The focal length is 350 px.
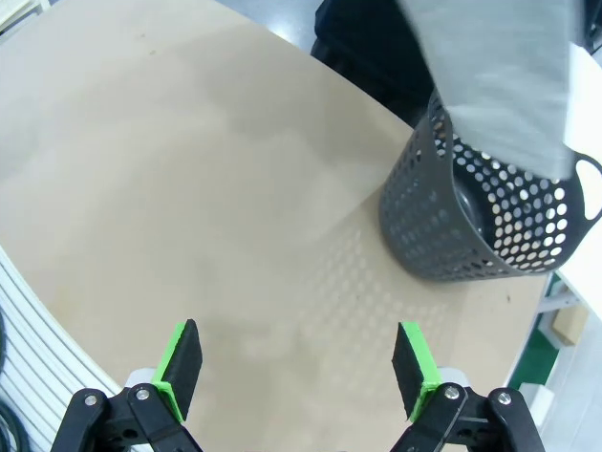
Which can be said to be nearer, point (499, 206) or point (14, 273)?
point (14, 273)

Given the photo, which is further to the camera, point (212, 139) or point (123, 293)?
point (212, 139)

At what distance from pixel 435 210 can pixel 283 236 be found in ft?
0.692

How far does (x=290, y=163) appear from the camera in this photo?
0.498m

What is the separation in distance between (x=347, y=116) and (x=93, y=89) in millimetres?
433

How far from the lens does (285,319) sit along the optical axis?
429mm

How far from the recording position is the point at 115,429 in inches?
3.17

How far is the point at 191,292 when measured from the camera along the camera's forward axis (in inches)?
16.39

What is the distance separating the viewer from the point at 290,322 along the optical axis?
1.410ft

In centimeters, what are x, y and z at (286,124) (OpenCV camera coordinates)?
(-2.3, -15.6, 51.8)

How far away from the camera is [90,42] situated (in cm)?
50.6

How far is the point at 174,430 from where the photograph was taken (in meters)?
0.076

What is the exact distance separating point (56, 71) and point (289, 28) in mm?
1586

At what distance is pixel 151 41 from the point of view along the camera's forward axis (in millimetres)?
527

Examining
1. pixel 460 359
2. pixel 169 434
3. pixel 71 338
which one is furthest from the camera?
pixel 460 359

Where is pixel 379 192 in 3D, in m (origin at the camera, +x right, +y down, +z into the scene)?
(0.119, -0.051, 0.513)

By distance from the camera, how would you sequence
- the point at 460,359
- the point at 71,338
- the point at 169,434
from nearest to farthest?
1. the point at 169,434
2. the point at 71,338
3. the point at 460,359

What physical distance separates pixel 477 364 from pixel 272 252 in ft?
1.177

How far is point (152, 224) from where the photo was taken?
43.2 centimetres

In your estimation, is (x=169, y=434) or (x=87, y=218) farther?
(x=87, y=218)

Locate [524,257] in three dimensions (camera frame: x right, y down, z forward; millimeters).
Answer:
(306, 42, 406)

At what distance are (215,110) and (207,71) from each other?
8.6 centimetres

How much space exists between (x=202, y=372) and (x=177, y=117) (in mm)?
366
